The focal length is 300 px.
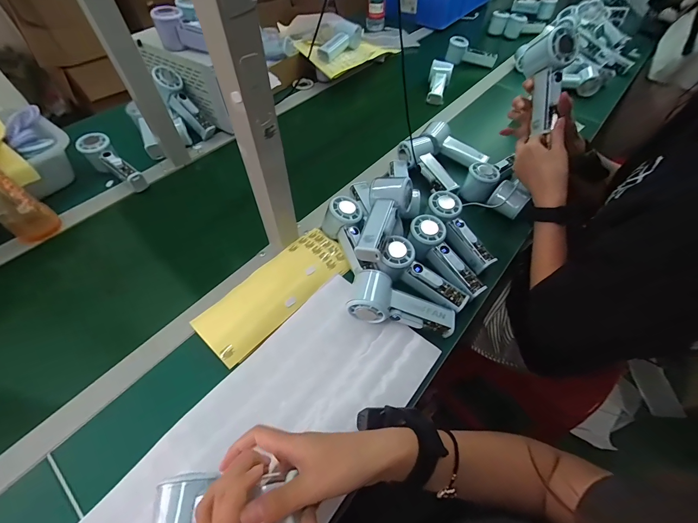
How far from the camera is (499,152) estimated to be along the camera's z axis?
925mm

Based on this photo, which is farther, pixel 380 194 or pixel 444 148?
pixel 444 148

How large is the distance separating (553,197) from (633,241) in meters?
0.133

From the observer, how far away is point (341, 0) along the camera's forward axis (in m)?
2.066

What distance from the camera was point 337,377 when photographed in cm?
39.4

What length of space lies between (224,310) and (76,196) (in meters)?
0.493

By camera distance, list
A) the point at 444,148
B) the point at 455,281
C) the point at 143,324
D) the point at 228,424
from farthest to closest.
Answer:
1. the point at 143,324
2. the point at 444,148
3. the point at 455,281
4. the point at 228,424

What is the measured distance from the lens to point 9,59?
1.735 meters

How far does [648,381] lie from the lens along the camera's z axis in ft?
3.537

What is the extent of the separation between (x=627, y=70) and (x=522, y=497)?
1123 millimetres

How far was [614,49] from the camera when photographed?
2.919 feet

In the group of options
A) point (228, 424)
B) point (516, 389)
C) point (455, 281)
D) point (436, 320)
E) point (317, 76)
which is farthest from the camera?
point (317, 76)

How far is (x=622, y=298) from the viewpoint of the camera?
1.825 feet

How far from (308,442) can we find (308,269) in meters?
0.257

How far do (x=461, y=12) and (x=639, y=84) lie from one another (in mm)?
651

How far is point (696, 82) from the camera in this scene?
934 millimetres

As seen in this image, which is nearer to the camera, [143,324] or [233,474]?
[233,474]

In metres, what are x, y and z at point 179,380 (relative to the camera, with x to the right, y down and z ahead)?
(-0.257, 0.180, 0.458)

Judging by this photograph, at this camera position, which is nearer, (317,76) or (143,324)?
(317,76)

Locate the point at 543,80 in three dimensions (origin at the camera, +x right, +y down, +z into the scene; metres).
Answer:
(0.309, -0.288, 0.481)

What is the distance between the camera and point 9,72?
1.760 metres

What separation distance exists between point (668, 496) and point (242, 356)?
4.116ft

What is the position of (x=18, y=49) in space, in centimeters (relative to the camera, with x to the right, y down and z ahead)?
(-196.0, -125.9, 179.4)
